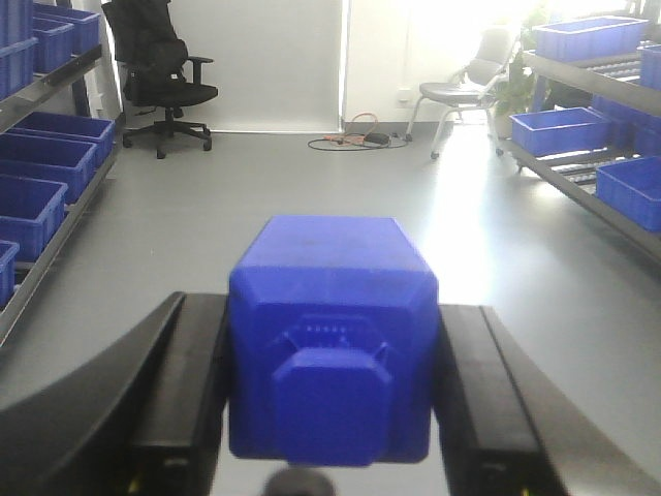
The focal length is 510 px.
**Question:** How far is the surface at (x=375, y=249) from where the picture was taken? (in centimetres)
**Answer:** 11 centimetres

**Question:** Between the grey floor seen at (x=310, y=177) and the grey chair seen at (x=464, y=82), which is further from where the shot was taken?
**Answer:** the grey chair

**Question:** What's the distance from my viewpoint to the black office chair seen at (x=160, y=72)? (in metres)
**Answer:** 3.35 metres

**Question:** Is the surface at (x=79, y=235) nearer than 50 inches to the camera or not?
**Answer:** no

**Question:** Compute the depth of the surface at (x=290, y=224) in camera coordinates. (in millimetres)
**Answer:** 125 millimetres

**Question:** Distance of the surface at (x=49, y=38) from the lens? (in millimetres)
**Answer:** 1989 millimetres

